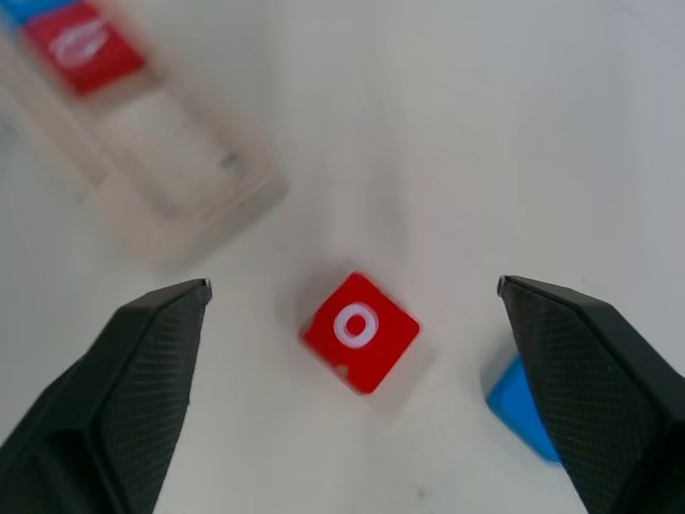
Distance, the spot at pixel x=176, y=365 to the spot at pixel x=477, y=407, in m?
Estimated: 0.116 m.

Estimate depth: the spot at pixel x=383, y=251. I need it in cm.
It's about 16.9 cm away.

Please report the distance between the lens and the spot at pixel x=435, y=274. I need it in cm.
16.9 cm, roughly.

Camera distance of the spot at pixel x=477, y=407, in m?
Estimated at 0.155 m.

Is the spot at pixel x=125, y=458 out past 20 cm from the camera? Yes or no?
No

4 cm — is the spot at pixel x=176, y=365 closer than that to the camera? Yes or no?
No

